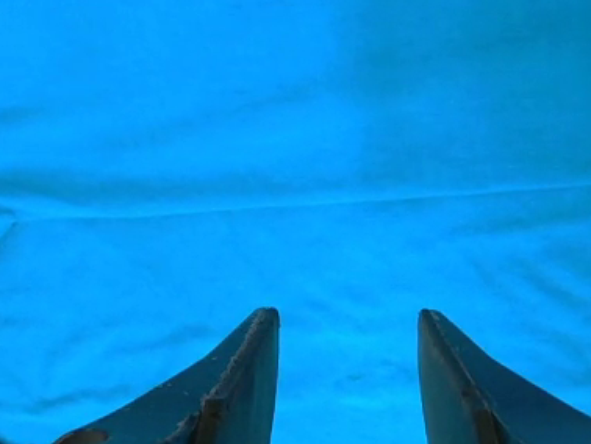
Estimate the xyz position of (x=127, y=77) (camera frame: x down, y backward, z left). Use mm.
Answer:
(-59, -258, 68)

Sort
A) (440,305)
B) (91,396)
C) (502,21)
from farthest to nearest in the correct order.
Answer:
(91,396)
(440,305)
(502,21)

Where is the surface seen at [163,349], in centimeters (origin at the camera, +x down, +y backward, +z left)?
(6.6, -32.0, 6.7)

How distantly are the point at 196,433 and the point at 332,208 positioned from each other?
17.2cm

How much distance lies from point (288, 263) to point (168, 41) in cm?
10.1

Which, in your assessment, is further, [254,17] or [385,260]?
[385,260]

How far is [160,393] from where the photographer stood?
9.4cm

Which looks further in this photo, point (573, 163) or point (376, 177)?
point (376, 177)

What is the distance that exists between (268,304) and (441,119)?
0.118m

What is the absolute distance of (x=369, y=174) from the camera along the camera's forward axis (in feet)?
0.757

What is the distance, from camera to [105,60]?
0.259 meters

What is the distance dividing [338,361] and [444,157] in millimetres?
111

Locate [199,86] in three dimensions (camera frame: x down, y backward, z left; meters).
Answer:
(-0.053, -0.246, 0.037)

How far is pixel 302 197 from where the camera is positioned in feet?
0.811

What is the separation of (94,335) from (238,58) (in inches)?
7.16

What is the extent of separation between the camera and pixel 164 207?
0.914ft

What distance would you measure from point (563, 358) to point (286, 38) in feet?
0.527

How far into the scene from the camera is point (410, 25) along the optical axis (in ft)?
0.661

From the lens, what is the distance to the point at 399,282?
245mm

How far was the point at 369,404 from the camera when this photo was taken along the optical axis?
280 millimetres

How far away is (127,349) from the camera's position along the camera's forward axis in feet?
1.086

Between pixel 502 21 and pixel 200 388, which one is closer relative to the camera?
pixel 200 388

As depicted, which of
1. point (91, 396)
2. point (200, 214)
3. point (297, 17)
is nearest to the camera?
point (297, 17)
